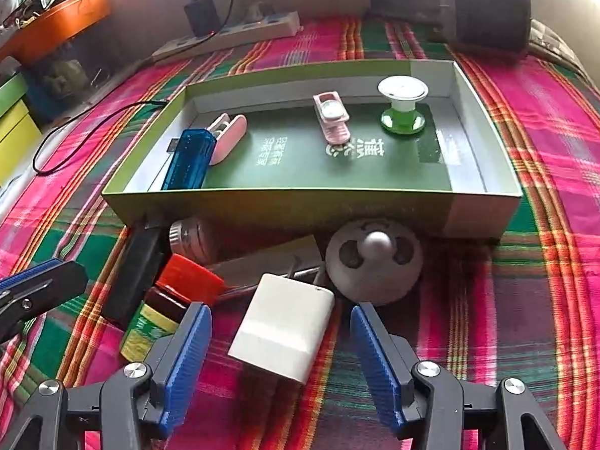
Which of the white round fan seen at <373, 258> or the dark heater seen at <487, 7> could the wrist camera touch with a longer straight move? the dark heater
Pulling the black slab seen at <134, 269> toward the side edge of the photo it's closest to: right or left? left
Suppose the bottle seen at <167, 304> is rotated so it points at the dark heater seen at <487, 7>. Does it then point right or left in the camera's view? right
